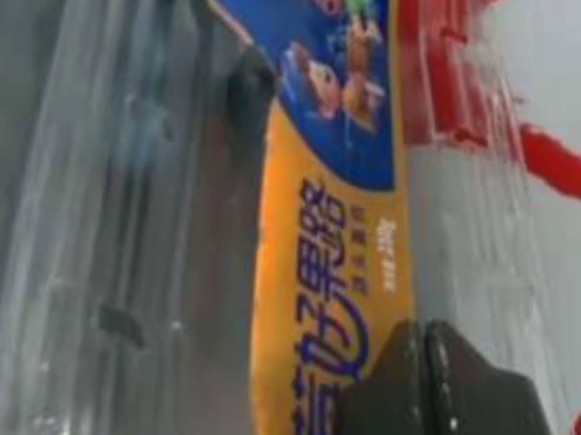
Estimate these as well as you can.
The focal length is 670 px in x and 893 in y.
1. Is it more than 20 cm from the camera to the spot at (321, 203)?
no
2. Compute the norm of the vector from the spot at (321, 203) to the spot at (441, 6). No need to be exact.
approx. 12 cm
3. Find the distance between the spot at (181, 267) and the spot at (291, 323). No need to be exact.
approx. 4 cm
4. Quick check: how far is the spot at (158, 190) from the spot at (551, 48)? No need to be exact.
approx. 13 cm
5. What's farther from the viewpoint: the spot at (551, 48) or the spot at (291, 323)?
the spot at (551, 48)
